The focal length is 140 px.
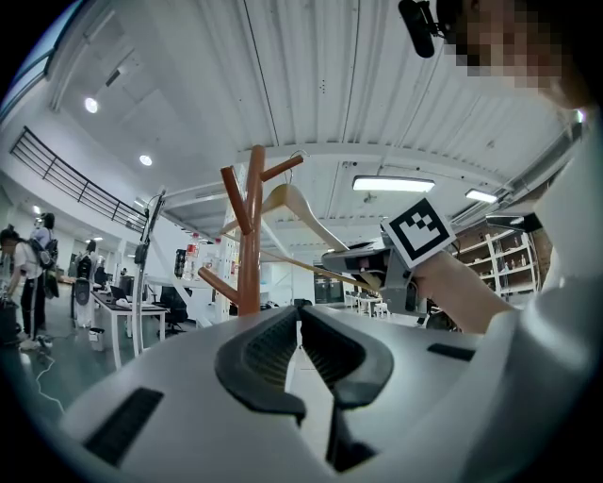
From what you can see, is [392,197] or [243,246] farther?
[392,197]

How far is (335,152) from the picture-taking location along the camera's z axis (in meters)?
1.36

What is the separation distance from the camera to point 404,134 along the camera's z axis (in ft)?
3.82

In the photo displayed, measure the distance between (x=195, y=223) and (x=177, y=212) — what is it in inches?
7.05

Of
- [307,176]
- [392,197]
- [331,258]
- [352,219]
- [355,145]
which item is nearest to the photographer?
[331,258]

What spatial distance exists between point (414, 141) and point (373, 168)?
25.23 inches

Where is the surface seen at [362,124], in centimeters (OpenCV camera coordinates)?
(64.6, -118.5, 115.7)

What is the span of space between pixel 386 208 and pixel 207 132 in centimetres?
338.5

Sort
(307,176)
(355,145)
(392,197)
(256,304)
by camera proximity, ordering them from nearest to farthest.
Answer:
(256,304)
(355,145)
(307,176)
(392,197)

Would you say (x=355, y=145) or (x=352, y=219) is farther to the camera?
(x=352, y=219)

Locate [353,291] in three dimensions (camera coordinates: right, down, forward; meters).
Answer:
(2.079, 1.998, 5.073)

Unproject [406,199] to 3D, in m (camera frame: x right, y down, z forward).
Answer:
(2.198, -0.812, 2.463)

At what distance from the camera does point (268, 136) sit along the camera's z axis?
1.30 m

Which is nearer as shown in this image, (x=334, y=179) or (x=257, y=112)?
(x=257, y=112)

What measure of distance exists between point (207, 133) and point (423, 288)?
74.84 inches

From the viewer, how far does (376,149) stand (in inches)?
53.14

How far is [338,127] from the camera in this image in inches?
48.22

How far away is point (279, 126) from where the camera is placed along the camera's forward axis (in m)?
1.21

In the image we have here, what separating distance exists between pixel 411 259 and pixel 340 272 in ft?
0.35

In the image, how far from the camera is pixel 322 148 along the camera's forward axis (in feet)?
4.54

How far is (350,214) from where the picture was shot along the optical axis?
313.6cm

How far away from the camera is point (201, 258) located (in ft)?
1.92

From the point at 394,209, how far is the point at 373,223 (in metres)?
0.59
